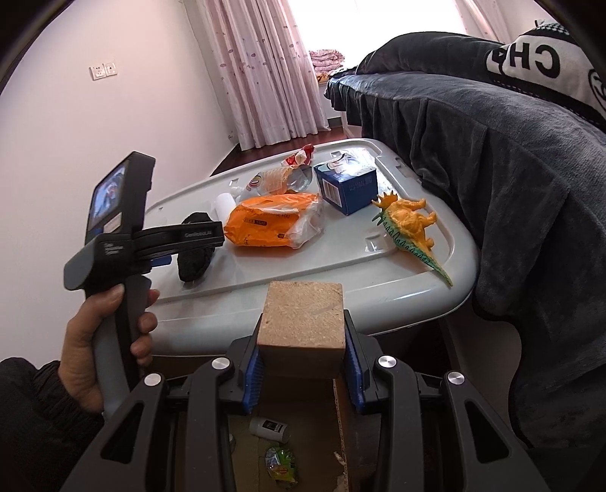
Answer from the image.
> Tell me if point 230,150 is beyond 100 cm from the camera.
Yes
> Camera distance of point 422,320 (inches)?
Approximately 7.0 in
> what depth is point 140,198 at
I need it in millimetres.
Approximately 148 mm
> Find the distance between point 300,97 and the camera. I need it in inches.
Approximately 62.6 in
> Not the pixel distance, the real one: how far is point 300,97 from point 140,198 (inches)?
Approximately 77.4 in
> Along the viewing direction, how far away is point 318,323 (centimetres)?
Approximately 9.5 cm
